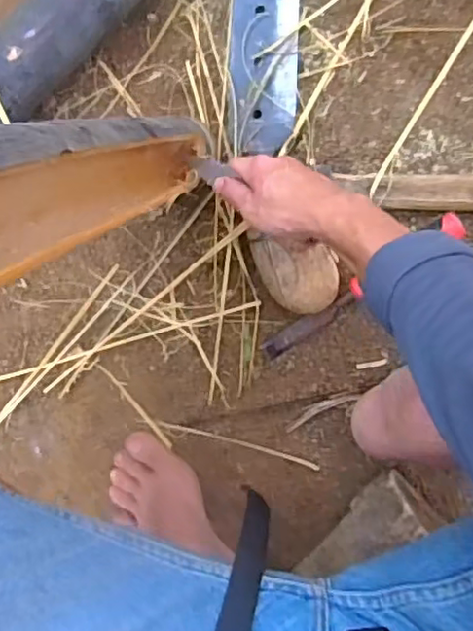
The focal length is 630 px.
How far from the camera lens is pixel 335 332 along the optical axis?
669 mm

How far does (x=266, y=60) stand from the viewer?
61.4 cm

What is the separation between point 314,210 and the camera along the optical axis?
1.650 ft

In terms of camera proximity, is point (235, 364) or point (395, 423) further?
point (235, 364)

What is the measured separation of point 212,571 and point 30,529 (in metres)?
0.14

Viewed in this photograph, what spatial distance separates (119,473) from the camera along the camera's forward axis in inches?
28.26

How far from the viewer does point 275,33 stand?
60.9cm

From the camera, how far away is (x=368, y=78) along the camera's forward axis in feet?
2.03

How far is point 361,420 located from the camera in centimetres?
65.0

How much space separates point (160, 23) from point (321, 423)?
458 mm

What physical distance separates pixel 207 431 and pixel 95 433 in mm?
125

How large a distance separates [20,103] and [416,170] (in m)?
0.40

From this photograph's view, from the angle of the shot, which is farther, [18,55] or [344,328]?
[344,328]

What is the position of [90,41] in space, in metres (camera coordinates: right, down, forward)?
(-0.145, -0.273, 0.586)

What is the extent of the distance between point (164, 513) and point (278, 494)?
13.2 cm

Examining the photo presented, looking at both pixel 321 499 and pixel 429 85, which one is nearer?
pixel 429 85

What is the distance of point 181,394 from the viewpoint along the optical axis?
0.69 m

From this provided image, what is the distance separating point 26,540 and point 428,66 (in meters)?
0.54

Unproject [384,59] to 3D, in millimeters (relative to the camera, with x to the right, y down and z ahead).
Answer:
(150, -260, 612)

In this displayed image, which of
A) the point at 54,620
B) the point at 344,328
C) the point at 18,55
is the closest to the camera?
the point at 54,620

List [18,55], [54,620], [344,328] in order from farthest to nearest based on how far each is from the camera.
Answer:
[344,328]
[18,55]
[54,620]

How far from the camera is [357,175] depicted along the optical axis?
0.63 m

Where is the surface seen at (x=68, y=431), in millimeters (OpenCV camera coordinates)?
(-188, 125, 716)
